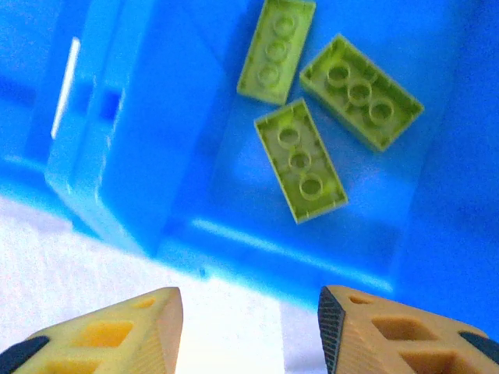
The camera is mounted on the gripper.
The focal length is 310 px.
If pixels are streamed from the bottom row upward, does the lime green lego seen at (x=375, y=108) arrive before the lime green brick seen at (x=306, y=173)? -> no
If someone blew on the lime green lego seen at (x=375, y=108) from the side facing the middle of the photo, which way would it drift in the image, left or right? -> right
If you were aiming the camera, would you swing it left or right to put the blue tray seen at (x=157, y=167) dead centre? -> left
